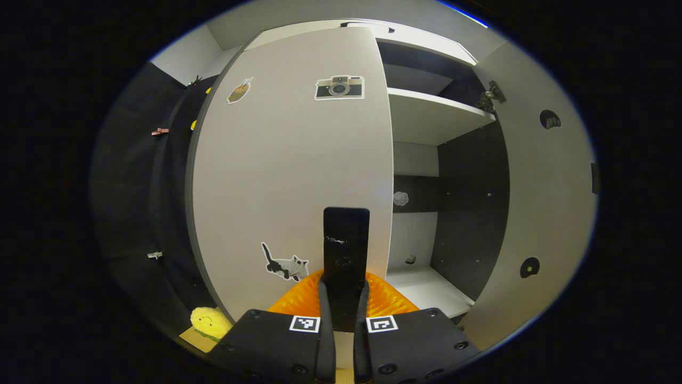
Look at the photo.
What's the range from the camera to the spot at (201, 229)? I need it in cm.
15.9 centimetres

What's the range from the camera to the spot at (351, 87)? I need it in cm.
15.6 centimetres

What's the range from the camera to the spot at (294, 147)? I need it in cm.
15.7 centimetres

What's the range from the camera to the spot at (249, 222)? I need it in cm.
15.9 centimetres

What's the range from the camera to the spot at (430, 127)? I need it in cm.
32.2 centimetres

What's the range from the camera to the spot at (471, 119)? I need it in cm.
23.6 centimetres

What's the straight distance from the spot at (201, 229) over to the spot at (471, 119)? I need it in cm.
50.2 centimetres

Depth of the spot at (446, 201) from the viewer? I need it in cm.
42.3 centimetres

